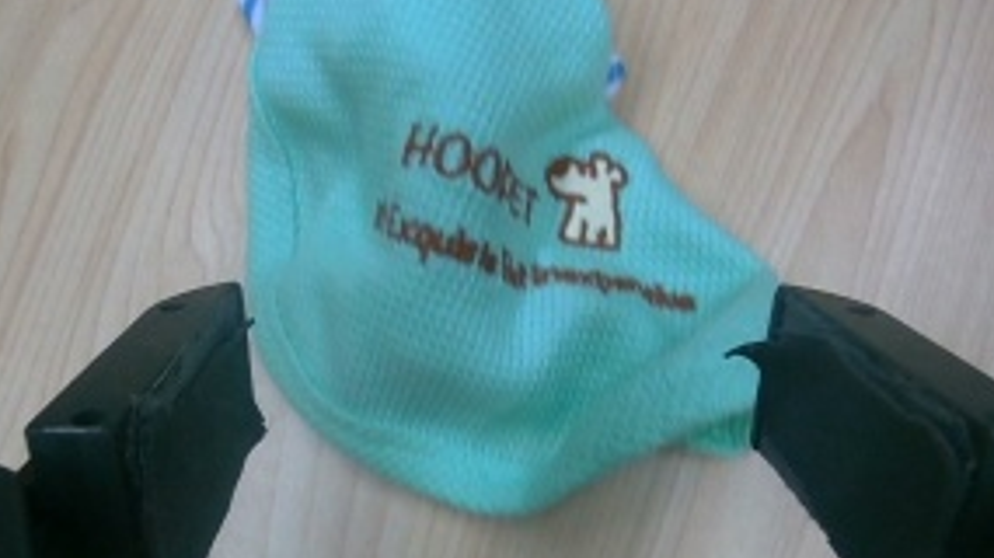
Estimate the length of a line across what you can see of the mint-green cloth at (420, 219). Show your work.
True span: about 11.7 cm
Edges: (252, 219), (709, 219)
Span in the image = 709 - 252 = 457 px
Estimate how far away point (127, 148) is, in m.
0.222
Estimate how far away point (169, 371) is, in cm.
8.2
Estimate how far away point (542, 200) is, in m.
0.182
